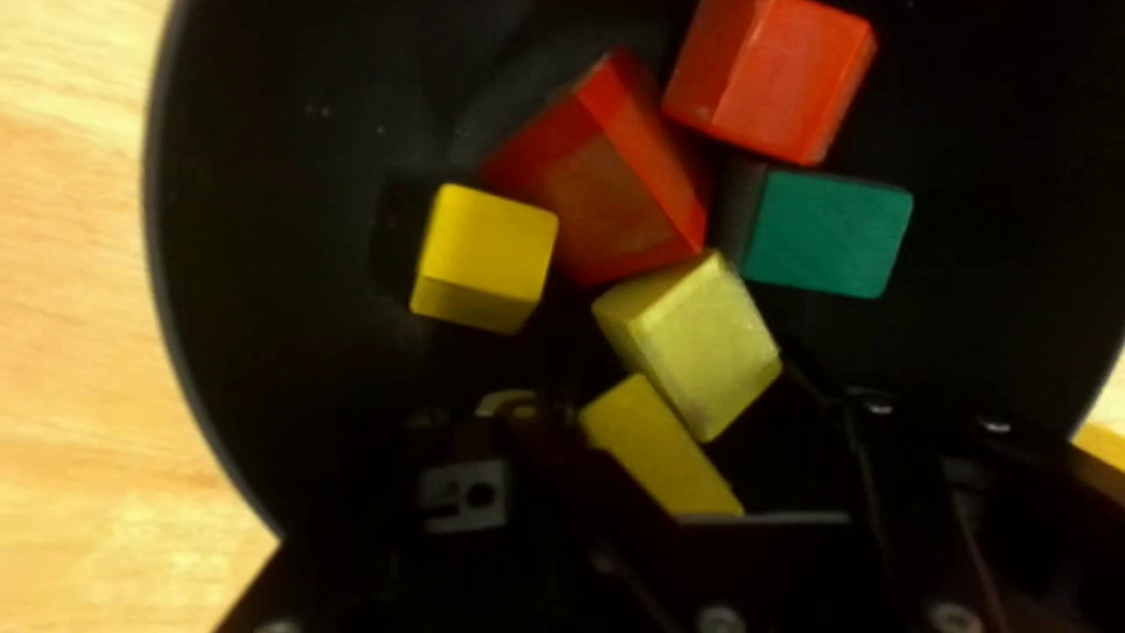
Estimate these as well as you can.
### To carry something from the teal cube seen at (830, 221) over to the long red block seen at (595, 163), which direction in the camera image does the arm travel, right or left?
left

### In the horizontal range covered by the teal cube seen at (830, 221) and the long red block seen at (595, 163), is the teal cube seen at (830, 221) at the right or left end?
right

